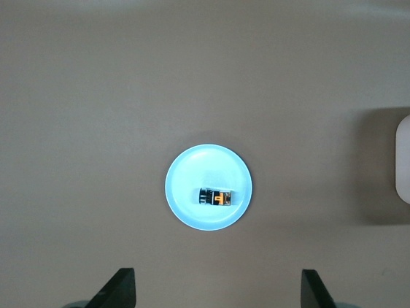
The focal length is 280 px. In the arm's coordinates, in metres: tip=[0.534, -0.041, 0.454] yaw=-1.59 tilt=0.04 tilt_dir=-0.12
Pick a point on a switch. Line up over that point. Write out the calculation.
Switch: at (216, 197)
Where the gripper would land: (230, 198)
Offset right in the picture ≈ -0.028 m
Offset up in the picture ≈ 0.003 m
Picture right, in the arm's axes = (cos(yaw), sin(yaw)) = (cos(-1.59), sin(-1.59)) = (-0.019, -1.000)
Picture up, in the arm's axes = (-sin(yaw), cos(yaw)) = (1.000, -0.019)
Move = offset right × picture right + offset up × picture up = -0.028 × (-0.019, -1.000) + 0.003 × (1.000, -0.019) = (0.004, 0.028) m
New position = tip + move = (0.534, -0.041) + (0.004, 0.028) = (0.538, -0.013) m
Length of the move = √(0.004² + 0.028²) = 0.028 m
Already lined up (within 0.02 m)? 0.028 ≥ 0.02, so no
